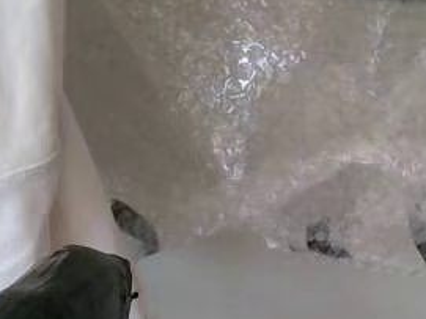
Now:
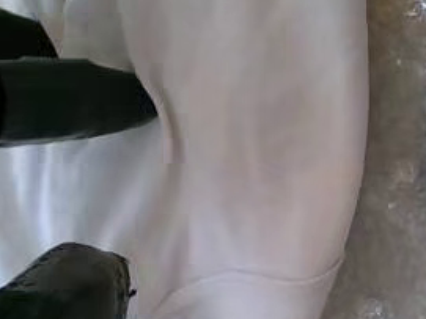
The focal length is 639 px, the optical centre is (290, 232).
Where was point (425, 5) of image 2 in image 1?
out of view
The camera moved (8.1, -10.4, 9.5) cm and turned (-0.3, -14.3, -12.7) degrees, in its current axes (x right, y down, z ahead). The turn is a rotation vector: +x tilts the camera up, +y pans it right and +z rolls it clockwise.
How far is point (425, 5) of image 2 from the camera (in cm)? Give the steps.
In image 1: out of view, so can't triangulate
Depth ≈ 15.7 cm
